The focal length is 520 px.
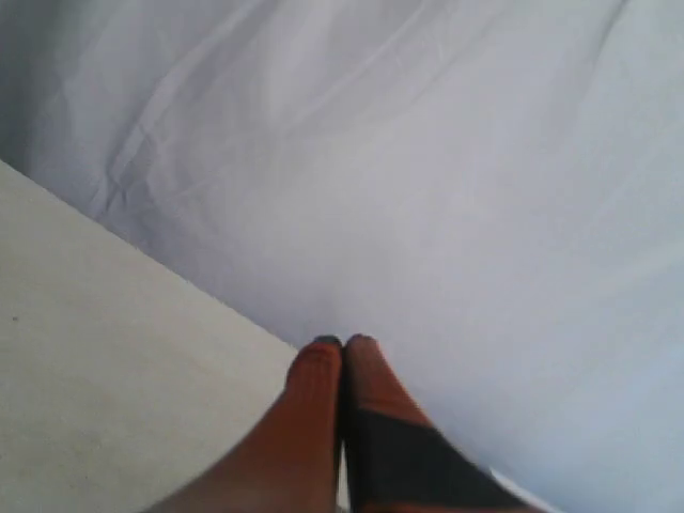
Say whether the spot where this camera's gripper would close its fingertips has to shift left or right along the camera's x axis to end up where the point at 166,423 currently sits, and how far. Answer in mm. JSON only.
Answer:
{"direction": "left", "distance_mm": 158}

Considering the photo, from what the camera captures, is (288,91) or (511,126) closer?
(288,91)

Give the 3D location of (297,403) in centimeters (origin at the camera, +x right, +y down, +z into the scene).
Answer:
(-0.7, 2.8, 8.5)

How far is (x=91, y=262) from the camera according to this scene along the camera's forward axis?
0.573 m

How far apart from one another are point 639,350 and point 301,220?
0.784 metres

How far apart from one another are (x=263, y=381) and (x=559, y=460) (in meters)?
0.881

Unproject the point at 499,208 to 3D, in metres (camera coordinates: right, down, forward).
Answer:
(0.269, -0.040, 0.895)

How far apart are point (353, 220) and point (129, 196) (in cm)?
33.9

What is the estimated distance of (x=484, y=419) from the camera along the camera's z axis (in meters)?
1.116

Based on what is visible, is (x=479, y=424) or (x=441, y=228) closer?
(x=441, y=228)

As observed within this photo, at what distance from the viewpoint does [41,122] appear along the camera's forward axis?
699 mm

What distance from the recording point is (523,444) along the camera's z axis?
3.838 ft

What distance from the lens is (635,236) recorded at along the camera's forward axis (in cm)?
97.5

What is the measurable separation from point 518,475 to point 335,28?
1.050 metres

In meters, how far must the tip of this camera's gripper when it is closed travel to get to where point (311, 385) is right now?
0.030

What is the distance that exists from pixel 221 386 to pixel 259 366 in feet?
0.337

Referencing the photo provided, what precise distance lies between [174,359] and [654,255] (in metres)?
0.894

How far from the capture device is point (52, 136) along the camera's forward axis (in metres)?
0.709

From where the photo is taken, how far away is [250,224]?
824 millimetres

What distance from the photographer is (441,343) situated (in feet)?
3.303

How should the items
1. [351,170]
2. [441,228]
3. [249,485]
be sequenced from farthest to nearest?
[441,228]
[351,170]
[249,485]

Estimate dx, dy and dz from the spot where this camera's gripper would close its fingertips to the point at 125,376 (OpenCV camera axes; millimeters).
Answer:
(-197, 99, 362)

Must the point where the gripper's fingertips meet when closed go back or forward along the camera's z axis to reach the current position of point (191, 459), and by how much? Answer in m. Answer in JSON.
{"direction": "forward", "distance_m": 0.348}

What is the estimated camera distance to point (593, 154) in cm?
87.7

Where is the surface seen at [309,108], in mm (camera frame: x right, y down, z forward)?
(-45, -179, 760)

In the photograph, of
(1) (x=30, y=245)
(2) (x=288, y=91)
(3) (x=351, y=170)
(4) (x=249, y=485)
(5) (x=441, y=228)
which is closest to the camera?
(4) (x=249, y=485)

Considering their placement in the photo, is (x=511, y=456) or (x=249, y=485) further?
(x=511, y=456)
